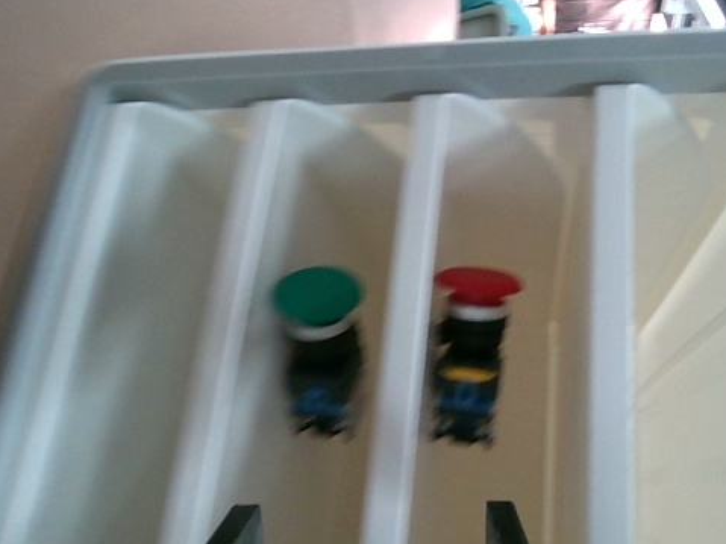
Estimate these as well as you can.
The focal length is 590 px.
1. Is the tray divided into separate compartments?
Yes, it is.
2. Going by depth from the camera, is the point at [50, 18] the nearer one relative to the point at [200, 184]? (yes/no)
yes
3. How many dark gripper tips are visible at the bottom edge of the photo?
Two gripper tips.
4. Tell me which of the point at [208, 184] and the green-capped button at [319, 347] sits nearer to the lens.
the green-capped button at [319, 347]
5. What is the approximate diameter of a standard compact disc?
A standard compact disc is approximately 12 centimetres in diameter.
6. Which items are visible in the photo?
A light-coloured tray with dividers, a green-capped button, a red-capped button and the dark tips of a gripper are visible.
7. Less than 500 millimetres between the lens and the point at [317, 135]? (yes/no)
yes
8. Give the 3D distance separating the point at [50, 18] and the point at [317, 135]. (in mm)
about 112 millimetres
